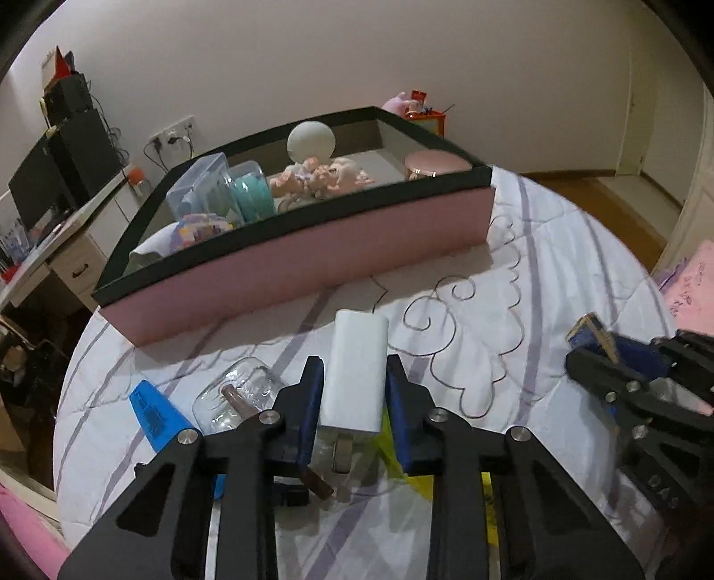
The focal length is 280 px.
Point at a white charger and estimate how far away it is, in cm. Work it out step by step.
Location: (353, 393)
Endpoints: (323, 389), (383, 394)
Size in pixels = √((383 - 323)² + (394 - 389)²) = 60 px
Actual size ≈ 2.1 cm
Depth = focal length × actual size / size in pixels = 280 × 2.1 / 60 = 9.8 cm
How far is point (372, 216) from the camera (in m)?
0.14
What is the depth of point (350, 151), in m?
0.31
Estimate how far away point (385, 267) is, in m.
0.17
